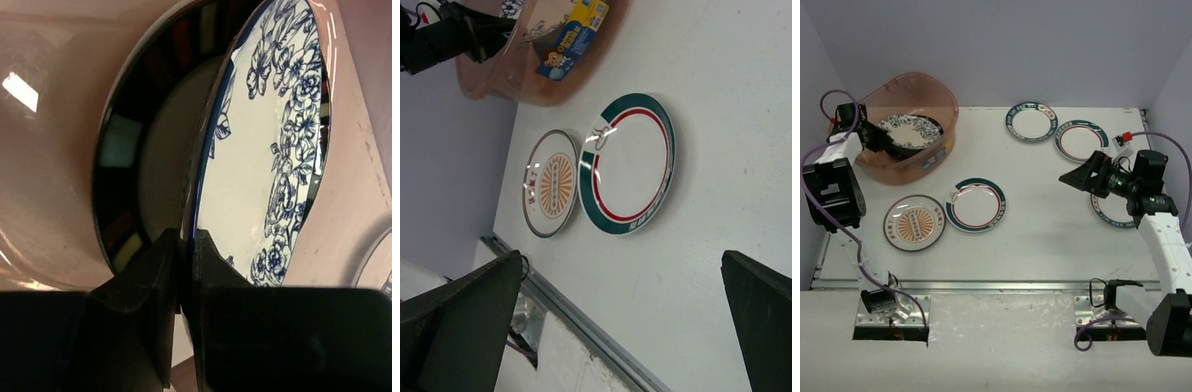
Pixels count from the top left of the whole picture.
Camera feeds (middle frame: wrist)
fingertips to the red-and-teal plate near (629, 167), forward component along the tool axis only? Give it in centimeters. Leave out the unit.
28.1
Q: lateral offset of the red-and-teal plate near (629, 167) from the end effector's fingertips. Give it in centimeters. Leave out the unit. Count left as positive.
-1.3
